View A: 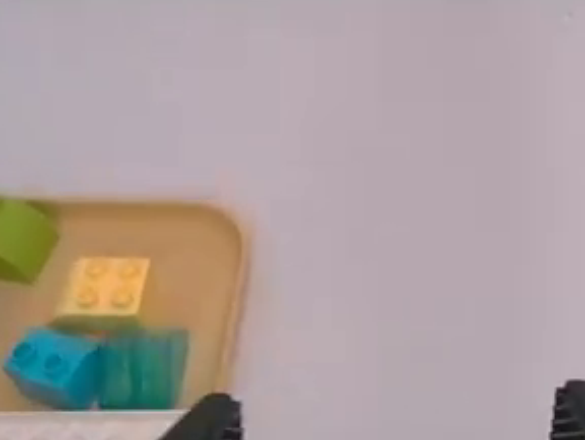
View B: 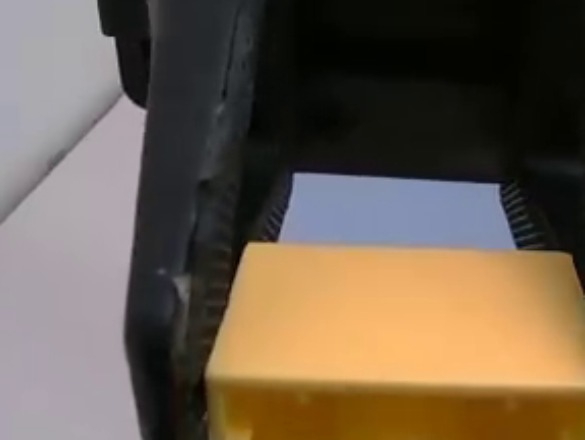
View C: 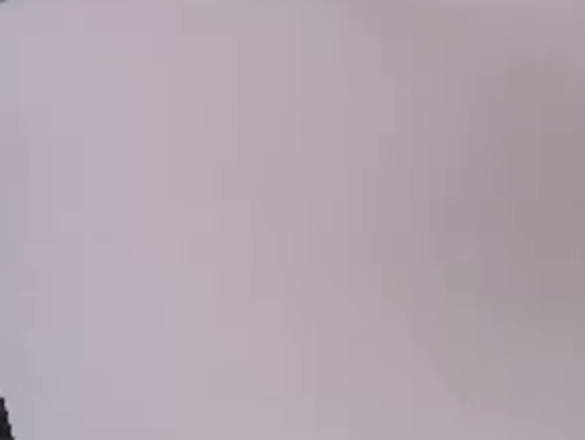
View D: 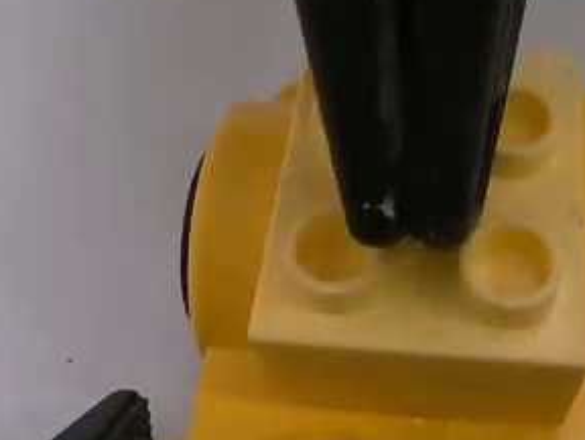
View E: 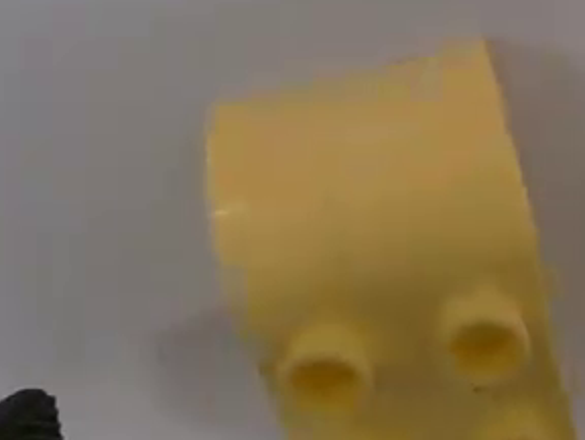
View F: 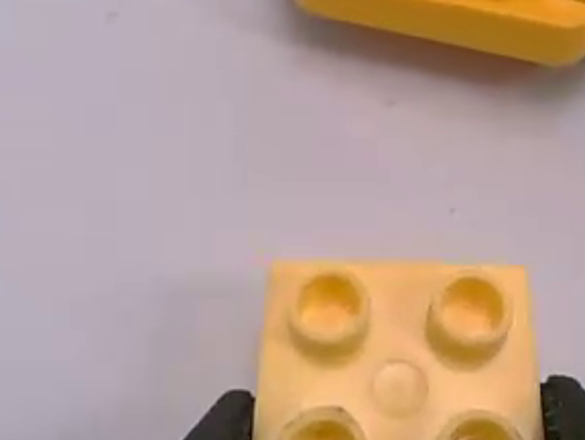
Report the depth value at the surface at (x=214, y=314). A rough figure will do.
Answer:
122 mm.
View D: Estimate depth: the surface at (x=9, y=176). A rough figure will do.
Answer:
142 mm.
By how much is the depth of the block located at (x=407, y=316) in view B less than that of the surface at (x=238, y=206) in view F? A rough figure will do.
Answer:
61 mm.
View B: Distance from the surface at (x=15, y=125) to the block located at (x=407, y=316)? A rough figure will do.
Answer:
659 mm.
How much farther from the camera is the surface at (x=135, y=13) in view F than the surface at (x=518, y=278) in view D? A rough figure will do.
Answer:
79 mm.
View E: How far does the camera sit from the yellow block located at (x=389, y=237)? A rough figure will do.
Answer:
79 mm.
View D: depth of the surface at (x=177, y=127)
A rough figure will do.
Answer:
142 mm.
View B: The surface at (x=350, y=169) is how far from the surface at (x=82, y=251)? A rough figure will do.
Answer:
529 mm.
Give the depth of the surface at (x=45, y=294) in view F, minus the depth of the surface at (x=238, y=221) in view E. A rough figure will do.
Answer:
43 mm.
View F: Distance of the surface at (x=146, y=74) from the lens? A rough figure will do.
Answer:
145 mm.
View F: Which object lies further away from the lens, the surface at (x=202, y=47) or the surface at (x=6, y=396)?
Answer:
The surface at (x=202, y=47).
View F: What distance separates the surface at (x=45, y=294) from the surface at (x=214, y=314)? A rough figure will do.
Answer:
26 mm.
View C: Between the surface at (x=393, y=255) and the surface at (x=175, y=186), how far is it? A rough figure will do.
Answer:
86 mm.
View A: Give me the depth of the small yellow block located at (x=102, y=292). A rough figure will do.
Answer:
392 mm.
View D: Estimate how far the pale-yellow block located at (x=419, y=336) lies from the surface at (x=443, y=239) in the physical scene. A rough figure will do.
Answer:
9 mm.
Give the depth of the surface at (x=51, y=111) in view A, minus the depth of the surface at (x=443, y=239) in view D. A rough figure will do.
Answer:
429 mm.
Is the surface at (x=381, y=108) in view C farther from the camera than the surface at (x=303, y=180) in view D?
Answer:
Yes.
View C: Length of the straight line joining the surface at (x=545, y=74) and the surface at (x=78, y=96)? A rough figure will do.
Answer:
211 mm.
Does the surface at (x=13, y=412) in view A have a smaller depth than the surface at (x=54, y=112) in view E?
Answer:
No.
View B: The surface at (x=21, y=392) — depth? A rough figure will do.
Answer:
516 mm.
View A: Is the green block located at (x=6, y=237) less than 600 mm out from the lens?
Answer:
Yes.
